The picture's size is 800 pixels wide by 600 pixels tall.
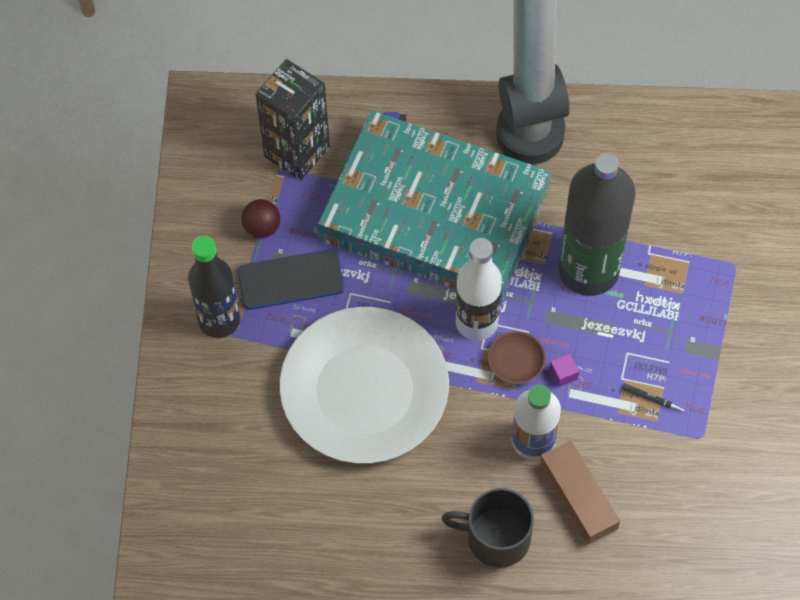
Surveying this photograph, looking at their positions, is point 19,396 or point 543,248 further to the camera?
point 19,396

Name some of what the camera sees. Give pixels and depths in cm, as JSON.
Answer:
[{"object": "bottle", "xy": [478, 293], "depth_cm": 274.2}]

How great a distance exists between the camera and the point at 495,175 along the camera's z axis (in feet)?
9.588

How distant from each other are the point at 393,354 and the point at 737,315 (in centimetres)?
49.0

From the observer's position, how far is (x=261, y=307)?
9.500 feet

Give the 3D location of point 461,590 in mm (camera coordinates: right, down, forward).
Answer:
(82, 387, 2722)

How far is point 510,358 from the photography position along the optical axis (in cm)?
285.8

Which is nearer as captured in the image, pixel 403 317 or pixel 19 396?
pixel 403 317

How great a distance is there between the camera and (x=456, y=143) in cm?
294.5

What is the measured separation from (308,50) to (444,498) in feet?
5.189

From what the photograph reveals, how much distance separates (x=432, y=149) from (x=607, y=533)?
611 mm

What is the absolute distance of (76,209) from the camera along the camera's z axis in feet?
13.075

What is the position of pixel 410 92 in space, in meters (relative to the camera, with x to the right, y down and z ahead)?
(0.016, -0.310, 3.048)

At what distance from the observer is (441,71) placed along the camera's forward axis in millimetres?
4110

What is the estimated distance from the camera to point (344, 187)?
2917 millimetres

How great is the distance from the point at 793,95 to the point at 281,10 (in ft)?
4.705

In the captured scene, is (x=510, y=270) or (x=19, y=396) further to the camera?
(x=19, y=396)

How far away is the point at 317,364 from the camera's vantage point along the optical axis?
112.35 inches
